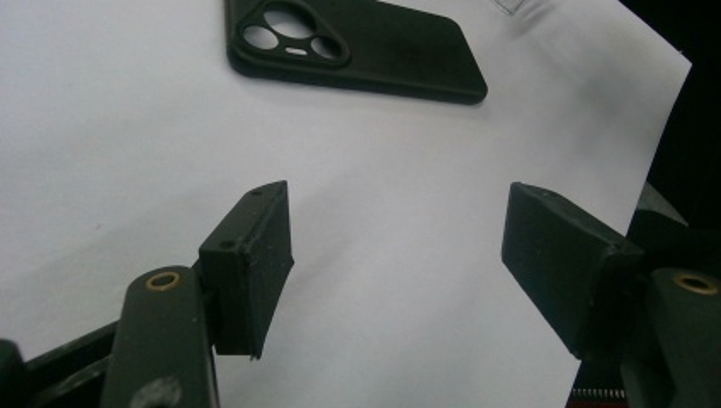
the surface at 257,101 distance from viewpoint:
18 centimetres
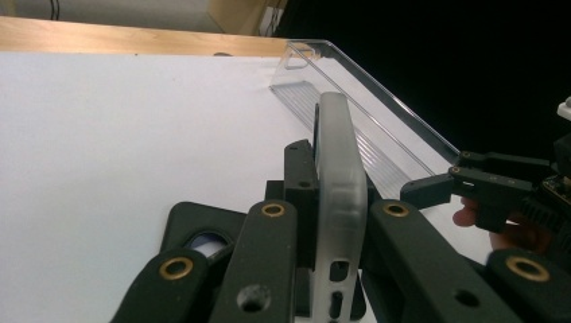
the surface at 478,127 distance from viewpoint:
76 centimetres
